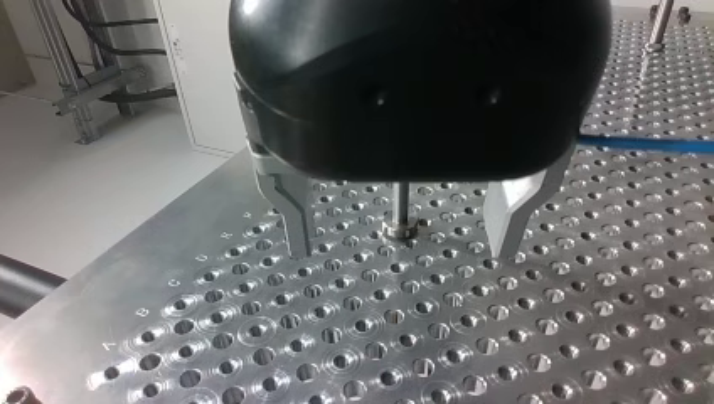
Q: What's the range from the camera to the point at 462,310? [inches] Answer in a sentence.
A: The range from the camera to the point at 462,310 is 8.8 in.
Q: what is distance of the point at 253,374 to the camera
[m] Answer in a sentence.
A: The distance between the lens and the point at 253,374 is 0.198 m.
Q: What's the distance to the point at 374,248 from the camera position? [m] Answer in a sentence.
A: In this image, the depth of the point at 374,248 is roughly 0.259 m.
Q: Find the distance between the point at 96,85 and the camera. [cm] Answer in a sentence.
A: The point at 96,85 lies at roughly 178.3 cm from the camera.
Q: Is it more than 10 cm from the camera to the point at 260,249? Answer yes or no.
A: yes
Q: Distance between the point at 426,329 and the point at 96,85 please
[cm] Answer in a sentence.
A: The direct distance between the point at 426,329 and the point at 96,85 works out to 190.3 cm.
